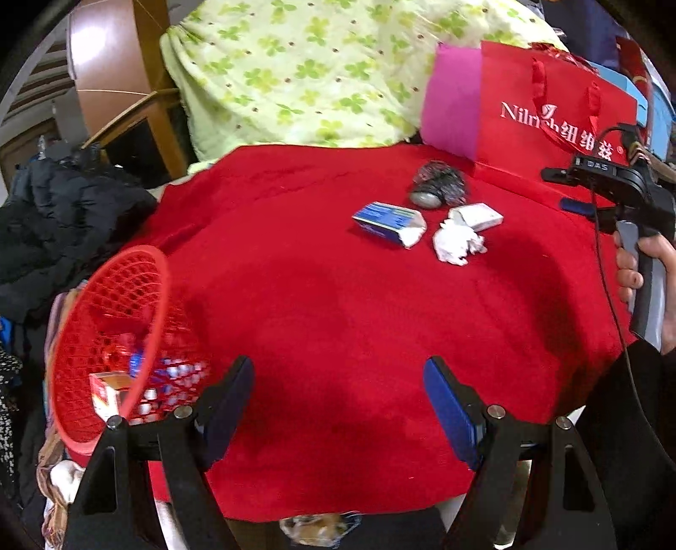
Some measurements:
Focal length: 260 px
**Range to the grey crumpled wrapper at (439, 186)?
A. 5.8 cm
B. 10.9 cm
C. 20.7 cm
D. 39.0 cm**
D.

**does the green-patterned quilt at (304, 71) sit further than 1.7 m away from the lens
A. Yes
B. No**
B.

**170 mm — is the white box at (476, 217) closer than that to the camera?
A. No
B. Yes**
A.

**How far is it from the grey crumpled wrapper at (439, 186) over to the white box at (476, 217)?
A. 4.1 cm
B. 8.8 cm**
B.

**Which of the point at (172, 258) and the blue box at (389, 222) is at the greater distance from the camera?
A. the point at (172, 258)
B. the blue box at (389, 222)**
A.

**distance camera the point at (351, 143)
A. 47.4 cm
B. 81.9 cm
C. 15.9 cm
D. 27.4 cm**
B.

